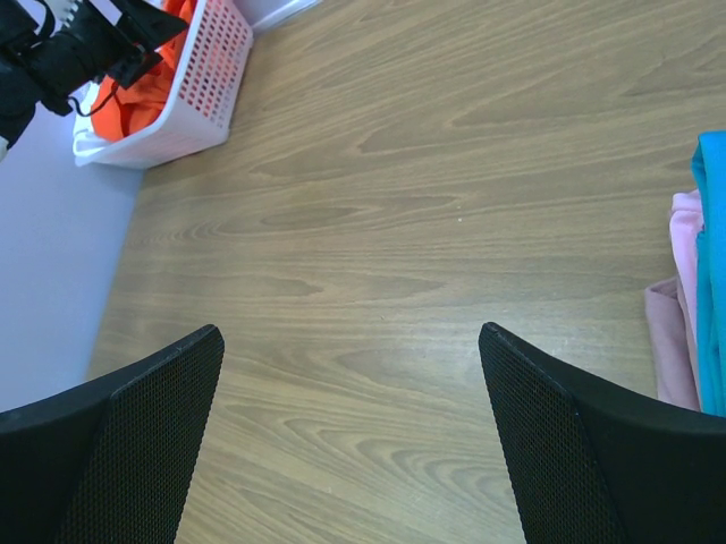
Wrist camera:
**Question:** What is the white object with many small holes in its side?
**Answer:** It is a plastic basket.

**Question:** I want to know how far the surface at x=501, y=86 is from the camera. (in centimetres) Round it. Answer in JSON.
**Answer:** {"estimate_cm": 36}

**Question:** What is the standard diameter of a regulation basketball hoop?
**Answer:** A regulation basketball hoop has an inside diameter of 18 inches, or about 46 centimetres.

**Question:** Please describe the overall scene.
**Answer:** A brown wood-grain surface fills most of the view, with two dark gripper fingers reaching in from the lower corners. A white perforated basket containing orange fabric stands at the upper left, partly hidden by a black mechanical device. Blue and pink folded fabrics lie at the right edge.

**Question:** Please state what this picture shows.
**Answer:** The picture shows a brown wood-grain surface viewed from above, with a white basket holding orange fabric at the upper left, folded fabric at the right edge, and two dark gripper fingers at the bottom.

